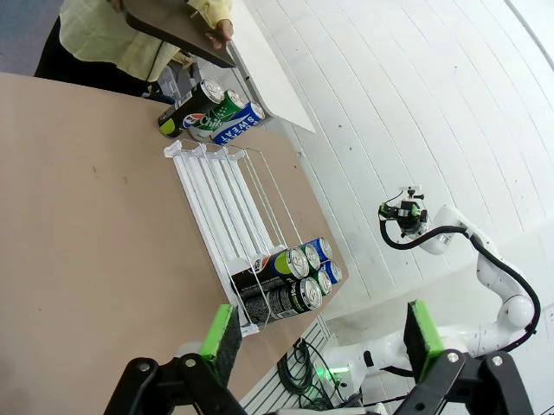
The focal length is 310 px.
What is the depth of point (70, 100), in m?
0.407
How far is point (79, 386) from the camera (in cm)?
26.5
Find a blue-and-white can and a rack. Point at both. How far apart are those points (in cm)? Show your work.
Blue-and-white can: pixel (251, 114), depth ≈ 67.6 cm
Rack: pixel (212, 170), depth ≈ 66.3 cm
Offset in the image plane ≈ 15.2 cm
Depth offset = 67.6 - 66.3 = 1.3 cm
Distance = sqrt(offset in the image plane^2 + depth offset^2) = sqrt(15.2^2 + 1.3^2) = 15.3 cm
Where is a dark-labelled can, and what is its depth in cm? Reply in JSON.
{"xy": [300, 297], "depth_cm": 48.8}
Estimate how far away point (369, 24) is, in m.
1.808
